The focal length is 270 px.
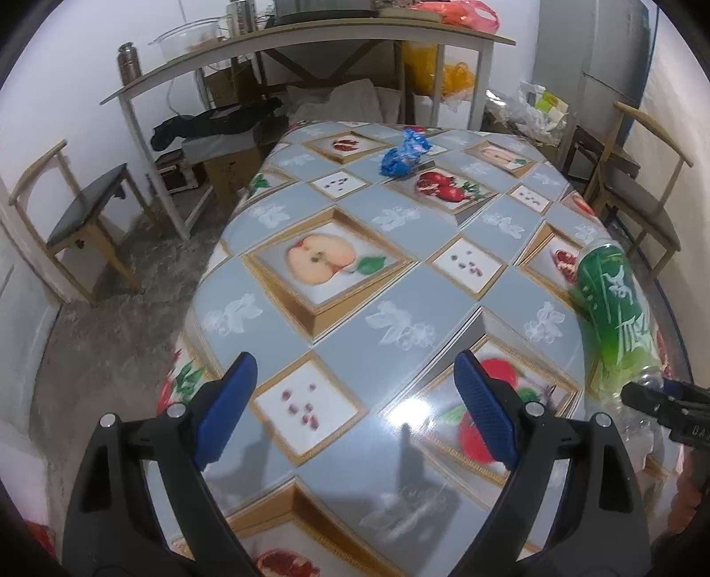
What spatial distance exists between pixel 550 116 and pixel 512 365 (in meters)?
1.73

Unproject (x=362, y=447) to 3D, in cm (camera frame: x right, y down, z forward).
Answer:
(0.4, 11.3, 16.3)

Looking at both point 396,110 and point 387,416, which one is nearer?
point 387,416

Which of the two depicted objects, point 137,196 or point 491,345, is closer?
point 491,345

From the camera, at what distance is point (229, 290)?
24.6 centimetres

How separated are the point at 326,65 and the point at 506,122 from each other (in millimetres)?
1033

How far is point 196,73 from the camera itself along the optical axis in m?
0.84

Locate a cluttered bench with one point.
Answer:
[310,40]

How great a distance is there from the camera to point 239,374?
0.10 meters

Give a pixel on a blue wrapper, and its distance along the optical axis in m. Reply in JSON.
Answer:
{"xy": [405, 153], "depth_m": 0.349}

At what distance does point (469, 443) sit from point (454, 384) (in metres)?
0.05

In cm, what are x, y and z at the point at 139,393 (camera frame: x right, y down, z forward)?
(-69.4, 35.7, 61.0)

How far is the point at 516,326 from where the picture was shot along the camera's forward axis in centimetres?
21.7

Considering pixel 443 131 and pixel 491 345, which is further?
pixel 443 131

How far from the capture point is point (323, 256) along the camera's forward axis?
0.27 metres

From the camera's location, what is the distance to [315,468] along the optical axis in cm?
15.3

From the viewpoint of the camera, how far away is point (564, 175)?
1.11 m

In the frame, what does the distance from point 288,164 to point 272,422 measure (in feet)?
1.23

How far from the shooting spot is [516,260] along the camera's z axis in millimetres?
267
